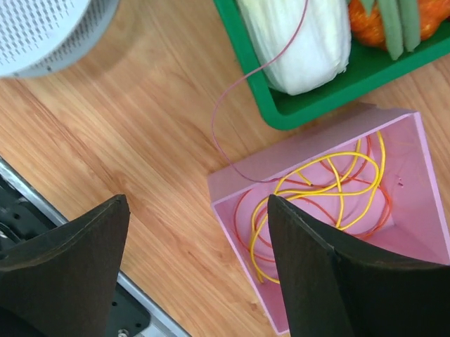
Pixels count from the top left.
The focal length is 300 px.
Robot self-check: advance 4cm in gripper direction; still short of the green vegetable tray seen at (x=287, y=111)? Return a boolean.
true
If the hand keeps moving straight where it points, how far until the fingertips are level with the pink box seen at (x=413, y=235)? Roughly is fine.
6cm
Please report the left/right offset of the pink box from the gripper. Roughly is fine.
22cm to the right
left or right of the jaws: the green vegetable tray
right
